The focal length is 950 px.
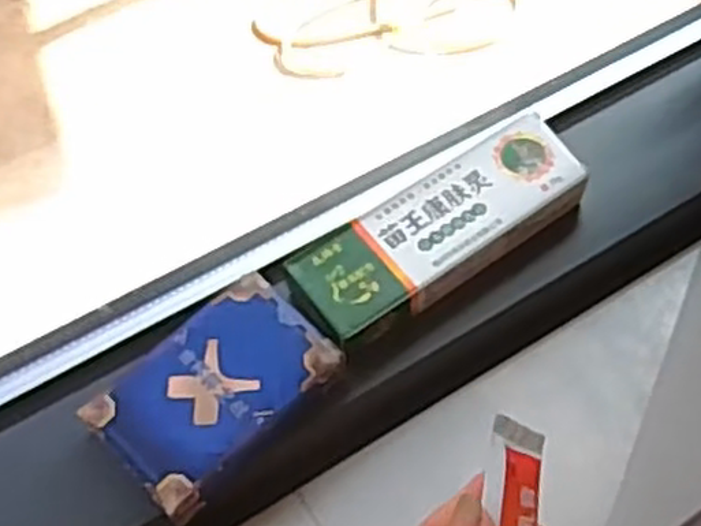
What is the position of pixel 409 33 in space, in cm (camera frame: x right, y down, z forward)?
(16.8, -64.8, 265.8)

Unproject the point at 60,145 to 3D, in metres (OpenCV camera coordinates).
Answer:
(-0.762, -0.317, 2.645)

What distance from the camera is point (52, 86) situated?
2.796 m

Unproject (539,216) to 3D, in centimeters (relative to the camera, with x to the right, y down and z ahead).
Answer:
(8.8, -2.2, 43.7)

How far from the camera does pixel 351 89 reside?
8.279 ft

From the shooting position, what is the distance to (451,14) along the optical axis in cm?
265.4

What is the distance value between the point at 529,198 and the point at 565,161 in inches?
1.04

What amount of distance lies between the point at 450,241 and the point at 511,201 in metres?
0.035

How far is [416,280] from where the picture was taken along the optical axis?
0.413 metres

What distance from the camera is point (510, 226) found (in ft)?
1.385

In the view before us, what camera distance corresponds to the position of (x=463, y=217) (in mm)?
426

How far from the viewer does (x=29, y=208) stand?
8.198 ft

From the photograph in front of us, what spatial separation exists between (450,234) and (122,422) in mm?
157

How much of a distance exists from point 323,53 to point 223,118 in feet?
1.159

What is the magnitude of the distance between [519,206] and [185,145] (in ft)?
7.147

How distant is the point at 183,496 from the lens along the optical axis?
38.0cm

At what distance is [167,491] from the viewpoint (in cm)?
37.9

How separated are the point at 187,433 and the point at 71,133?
2.393 metres
